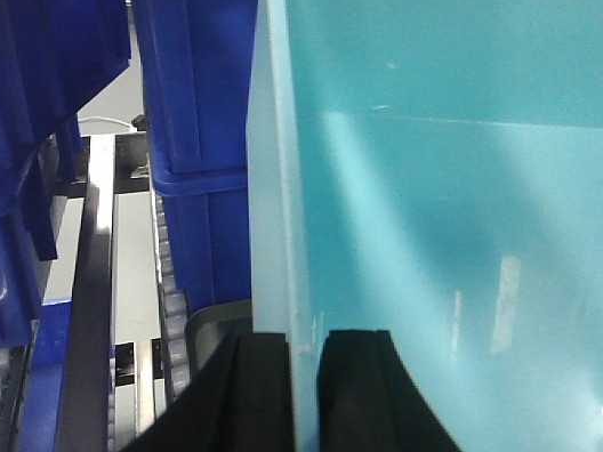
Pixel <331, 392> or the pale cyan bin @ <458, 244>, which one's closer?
Of pixel <331, 392> and the pale cyan bin @ <458, 244>, the one nearer the lens is pixel <331, 392>.
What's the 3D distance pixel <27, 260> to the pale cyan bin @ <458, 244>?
Going straight from pixel <27, 260> to the pale cyan bin @ <458, 244> covers 43.1 cm.
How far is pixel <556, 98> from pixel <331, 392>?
Measured in 3D, the distance from pixel <556, 98> to pixel <331, 392> is 19.3 cm.
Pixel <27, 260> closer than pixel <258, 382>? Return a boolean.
false
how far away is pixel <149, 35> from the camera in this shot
The estimated depth of pixel <149, 35> from the camera is 43.0 cm.
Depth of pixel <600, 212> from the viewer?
The distance from the camera to pixel <600, 212> is 23.7 cm.
